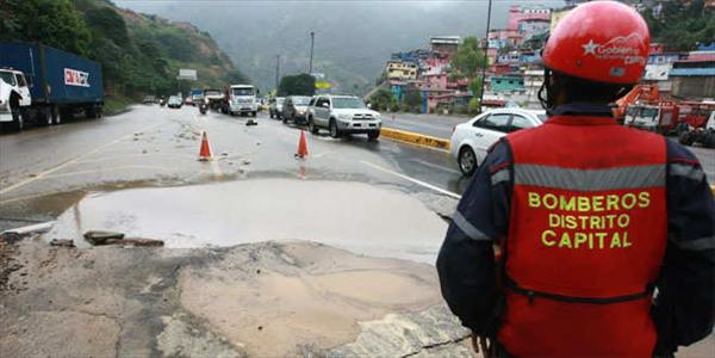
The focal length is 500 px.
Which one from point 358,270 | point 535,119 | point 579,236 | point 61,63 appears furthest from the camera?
point 61,63

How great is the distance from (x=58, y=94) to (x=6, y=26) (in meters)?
17.5

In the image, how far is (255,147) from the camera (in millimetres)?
15047

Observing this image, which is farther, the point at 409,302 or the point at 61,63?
the point at 61,63

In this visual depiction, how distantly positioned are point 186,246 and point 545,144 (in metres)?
4.86

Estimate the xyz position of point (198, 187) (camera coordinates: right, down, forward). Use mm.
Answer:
(-2809, 158, 8758)

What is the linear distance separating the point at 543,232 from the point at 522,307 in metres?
0.26

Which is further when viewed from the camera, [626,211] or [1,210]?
[1,210]

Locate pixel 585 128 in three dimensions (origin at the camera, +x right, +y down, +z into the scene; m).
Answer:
(0.70, -0.16, 1.52)

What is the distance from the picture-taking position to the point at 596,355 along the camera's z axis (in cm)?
152

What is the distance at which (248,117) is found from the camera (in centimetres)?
3469

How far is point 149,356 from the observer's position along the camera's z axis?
3145mm

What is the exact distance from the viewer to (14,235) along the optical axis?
565 cm

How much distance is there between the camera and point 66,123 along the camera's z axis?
25.7 meters

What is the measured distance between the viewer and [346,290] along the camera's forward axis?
4.41 metres

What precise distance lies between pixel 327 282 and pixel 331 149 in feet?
35.3

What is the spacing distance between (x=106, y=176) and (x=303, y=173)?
385cm

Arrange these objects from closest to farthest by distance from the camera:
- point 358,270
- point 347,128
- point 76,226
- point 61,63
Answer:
point 358,270, point 76,226, point 347,128, point 61,63

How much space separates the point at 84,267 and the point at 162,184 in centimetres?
458

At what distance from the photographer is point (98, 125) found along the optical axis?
933 inches

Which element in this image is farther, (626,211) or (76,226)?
(76,226)

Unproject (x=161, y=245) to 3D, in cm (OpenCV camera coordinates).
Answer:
(-219, 74, 554)

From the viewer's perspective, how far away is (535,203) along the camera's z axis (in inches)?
58.7
